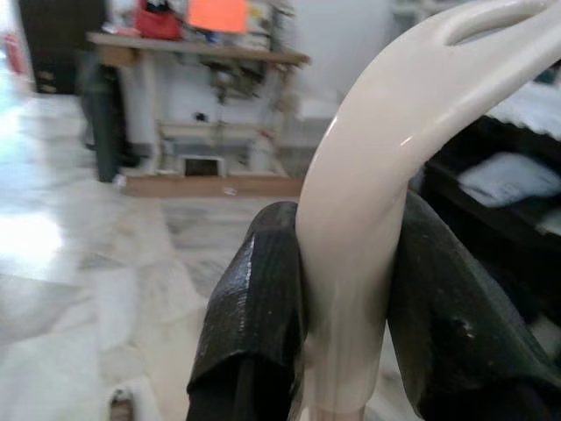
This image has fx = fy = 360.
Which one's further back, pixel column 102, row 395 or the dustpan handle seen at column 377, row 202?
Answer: pixel column 102, row 395
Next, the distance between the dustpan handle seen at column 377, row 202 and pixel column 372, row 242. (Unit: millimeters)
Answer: 8
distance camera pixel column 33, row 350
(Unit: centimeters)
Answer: 93
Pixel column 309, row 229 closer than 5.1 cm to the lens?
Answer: nope
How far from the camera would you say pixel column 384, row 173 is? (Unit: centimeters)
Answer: 6
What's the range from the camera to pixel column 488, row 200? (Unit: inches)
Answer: 42
